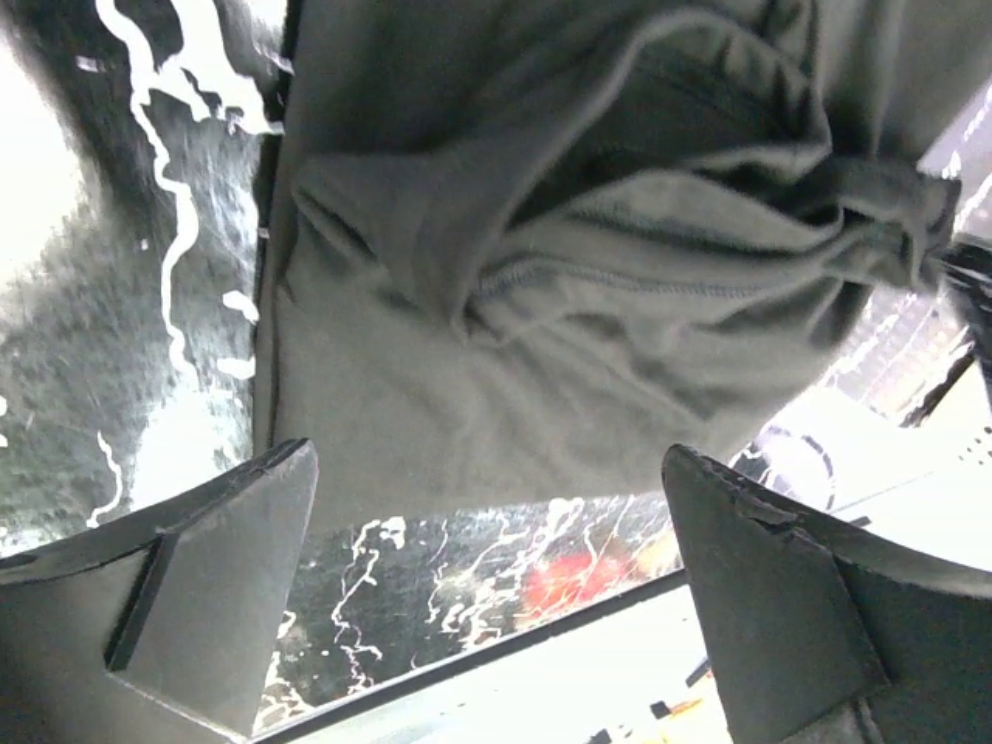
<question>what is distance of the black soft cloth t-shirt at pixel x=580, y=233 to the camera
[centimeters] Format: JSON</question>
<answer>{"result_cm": 15.3}</answer>
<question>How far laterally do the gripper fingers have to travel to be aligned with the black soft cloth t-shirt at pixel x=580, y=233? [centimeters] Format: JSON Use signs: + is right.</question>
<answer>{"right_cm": 2.2}</answer>
